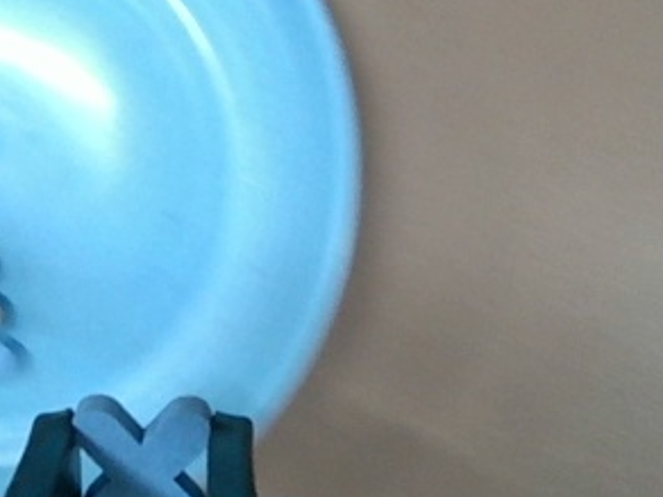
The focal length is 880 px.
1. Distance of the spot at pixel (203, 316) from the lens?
235 millimetres
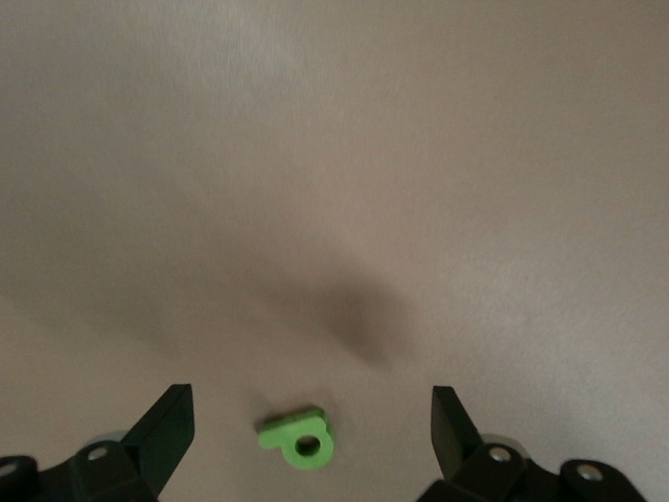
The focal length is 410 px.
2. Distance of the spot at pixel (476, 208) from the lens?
176 millimetres
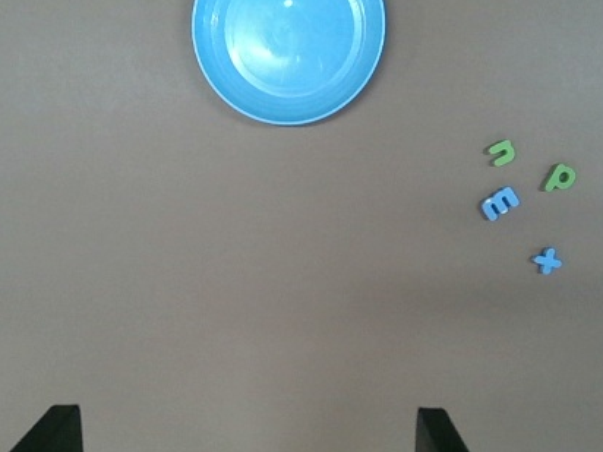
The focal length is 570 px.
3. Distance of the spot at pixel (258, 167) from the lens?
633 millimetres
